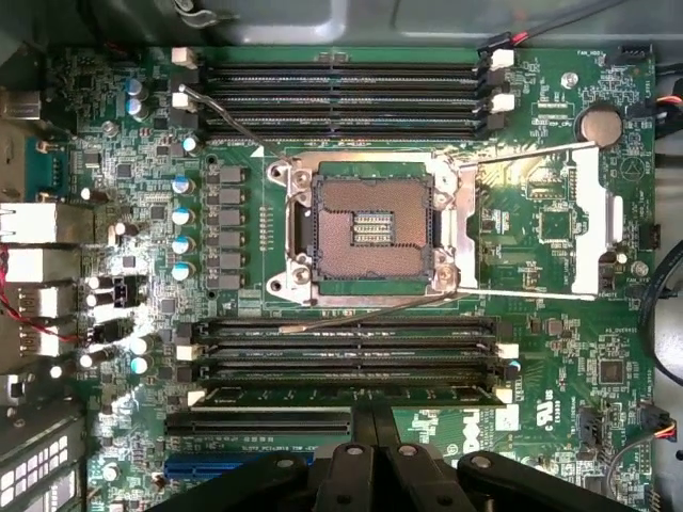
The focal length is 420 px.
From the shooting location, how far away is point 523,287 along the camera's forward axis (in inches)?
8.23

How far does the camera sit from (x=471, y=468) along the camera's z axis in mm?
97

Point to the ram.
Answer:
(278, 395)

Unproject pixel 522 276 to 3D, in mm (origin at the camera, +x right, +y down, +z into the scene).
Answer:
(91, 8, 209)

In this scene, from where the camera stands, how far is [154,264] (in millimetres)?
207

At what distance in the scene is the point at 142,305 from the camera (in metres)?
0.207

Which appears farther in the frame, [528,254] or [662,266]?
[528,254]

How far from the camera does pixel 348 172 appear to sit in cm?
20.8

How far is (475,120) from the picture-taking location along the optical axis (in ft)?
0.676

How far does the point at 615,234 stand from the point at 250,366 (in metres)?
0.166

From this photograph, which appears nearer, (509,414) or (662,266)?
(662,266)

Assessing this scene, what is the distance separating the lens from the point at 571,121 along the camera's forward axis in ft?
0.683

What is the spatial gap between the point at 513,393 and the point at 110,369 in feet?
0.660

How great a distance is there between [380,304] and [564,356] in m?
0.096

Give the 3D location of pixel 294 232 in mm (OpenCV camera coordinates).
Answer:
(-23, -14, 206)

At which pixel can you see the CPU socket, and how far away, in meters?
(367, 227), 0.207 meters

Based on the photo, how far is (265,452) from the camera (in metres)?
0.209

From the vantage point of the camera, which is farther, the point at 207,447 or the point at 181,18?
the point at 207,447

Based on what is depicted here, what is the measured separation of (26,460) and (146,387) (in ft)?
0.174
